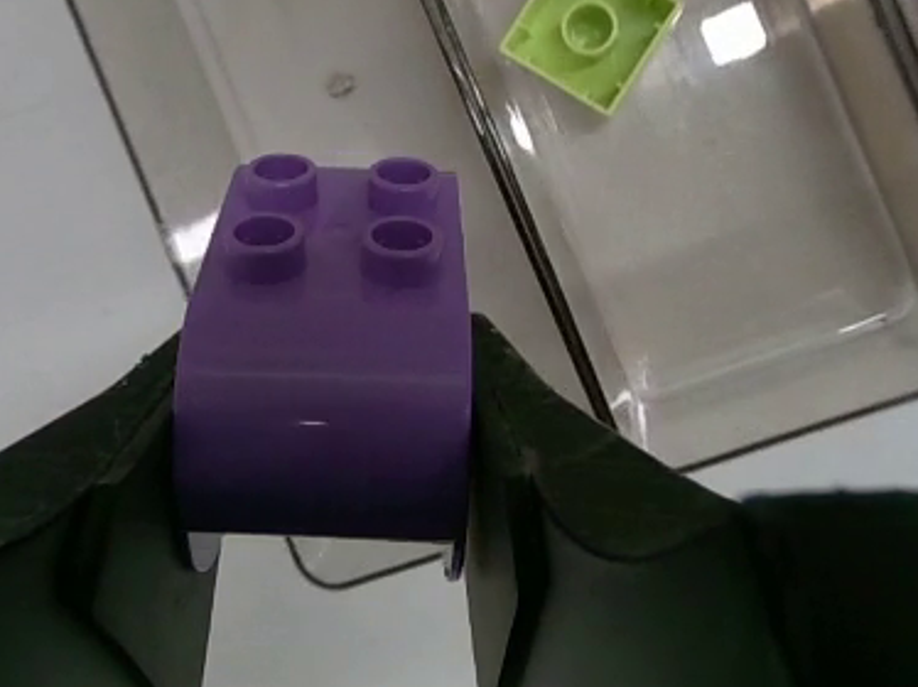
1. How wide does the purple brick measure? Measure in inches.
1.2 inches
